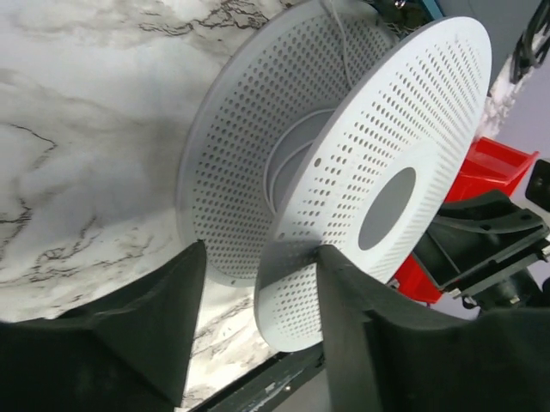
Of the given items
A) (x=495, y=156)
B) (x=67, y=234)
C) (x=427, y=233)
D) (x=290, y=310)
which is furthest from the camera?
(x=495, y=156)

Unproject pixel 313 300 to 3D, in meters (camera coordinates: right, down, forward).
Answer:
(0.018, 0.047, 0.173)

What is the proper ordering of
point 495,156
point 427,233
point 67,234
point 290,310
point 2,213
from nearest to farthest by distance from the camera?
1. point 2,213
2. point 67,234
3. point 290,310
4. point 427,233
5. point 495,156

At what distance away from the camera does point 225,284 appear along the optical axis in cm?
23.4

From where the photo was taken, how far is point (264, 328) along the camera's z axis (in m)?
0.154

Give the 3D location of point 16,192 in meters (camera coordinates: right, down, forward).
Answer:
(-0.090, -0.006, 0.115)

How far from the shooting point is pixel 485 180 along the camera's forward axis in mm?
412

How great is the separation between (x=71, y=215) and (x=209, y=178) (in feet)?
0.214

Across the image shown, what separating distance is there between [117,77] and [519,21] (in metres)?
0.297

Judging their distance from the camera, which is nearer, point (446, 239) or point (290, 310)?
point (290, 310)

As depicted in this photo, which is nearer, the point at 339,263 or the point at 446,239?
the point at 339,263

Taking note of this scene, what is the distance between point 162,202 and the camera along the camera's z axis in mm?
162

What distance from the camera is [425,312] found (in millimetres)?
77

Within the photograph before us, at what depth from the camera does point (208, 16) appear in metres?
0.131

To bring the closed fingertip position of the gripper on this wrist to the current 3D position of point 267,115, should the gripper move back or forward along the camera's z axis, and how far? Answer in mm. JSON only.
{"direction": "forward", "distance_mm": 36}

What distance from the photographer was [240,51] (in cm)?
14.8

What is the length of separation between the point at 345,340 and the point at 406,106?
95 millimetres

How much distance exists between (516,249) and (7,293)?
1.111 ft

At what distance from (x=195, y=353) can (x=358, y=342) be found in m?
0.206

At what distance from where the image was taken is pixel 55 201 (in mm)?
126

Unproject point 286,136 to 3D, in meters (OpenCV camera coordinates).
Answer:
(0.006, -0.045, 0.205)

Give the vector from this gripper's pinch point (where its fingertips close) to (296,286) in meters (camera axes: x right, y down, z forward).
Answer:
(0.015, 0.016, 0.004)

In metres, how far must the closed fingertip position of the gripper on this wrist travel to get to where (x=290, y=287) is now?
0.020

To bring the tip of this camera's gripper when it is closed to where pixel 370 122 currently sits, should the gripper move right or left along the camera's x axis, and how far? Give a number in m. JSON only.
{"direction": "right", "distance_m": 0.041}

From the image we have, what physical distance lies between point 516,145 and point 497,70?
42.2 cm

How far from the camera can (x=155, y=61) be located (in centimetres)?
12.6

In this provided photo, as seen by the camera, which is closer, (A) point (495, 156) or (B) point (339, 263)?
(B) point (339, 263)
